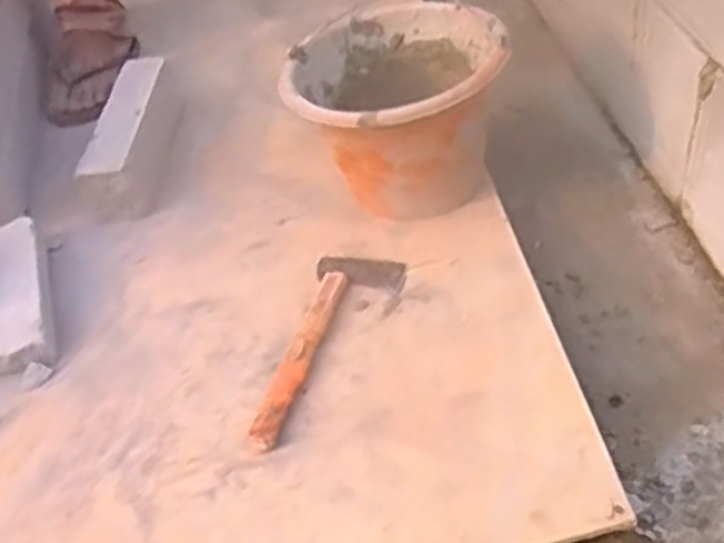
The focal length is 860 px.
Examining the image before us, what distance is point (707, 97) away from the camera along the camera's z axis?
2.728 ft

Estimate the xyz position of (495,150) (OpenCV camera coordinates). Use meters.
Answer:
(0.170, -0.153, 1.088)

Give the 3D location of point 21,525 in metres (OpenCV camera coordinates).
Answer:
(-0.283, 0.213, 0.738)

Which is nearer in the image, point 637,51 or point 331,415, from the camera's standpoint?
point 331,415

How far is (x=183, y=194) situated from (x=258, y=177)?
0.095 meters

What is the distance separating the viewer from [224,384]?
2.760ft

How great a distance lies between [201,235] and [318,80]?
230 millimetres

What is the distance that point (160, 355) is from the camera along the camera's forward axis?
34.95 inches

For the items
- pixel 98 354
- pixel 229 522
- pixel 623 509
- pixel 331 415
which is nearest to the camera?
pixel 623 509

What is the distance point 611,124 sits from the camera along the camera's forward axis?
3.591ft

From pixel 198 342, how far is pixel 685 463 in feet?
1.608

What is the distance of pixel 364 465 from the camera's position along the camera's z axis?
0.750 m

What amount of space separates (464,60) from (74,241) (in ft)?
1.658

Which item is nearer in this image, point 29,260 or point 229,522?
point 229,522

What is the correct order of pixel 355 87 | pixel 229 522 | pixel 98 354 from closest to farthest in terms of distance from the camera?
1. pixel 229 522
2. pixel 98 354
3. pixel 355 87

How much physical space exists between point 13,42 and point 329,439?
73.6 cm

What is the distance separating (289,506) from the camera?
0.718m

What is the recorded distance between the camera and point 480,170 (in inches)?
38.47

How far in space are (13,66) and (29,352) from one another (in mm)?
461

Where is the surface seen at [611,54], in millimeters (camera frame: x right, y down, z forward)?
(307, -266, 1047)

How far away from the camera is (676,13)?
86.0 centimetres

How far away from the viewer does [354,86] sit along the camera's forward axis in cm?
102.8

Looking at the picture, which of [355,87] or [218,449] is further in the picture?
[355,87]
